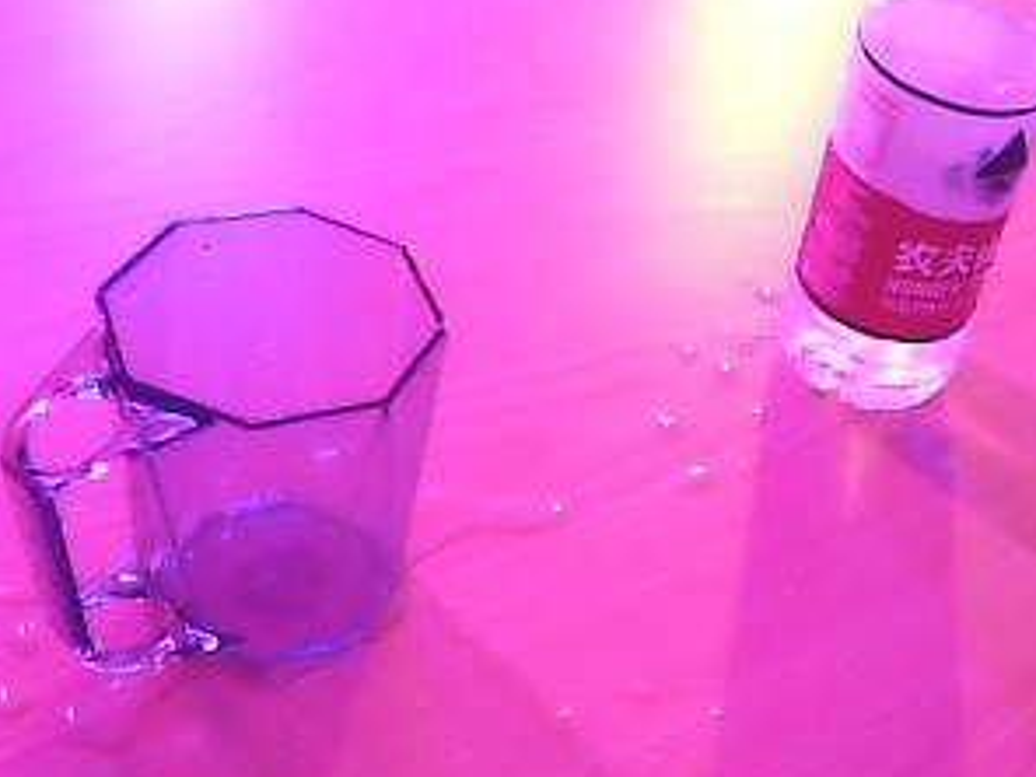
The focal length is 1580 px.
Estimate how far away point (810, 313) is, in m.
0.55
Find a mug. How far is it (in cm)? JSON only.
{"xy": [215, 460], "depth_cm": 36.7}
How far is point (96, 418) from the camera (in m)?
0.37
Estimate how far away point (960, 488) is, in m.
0.54
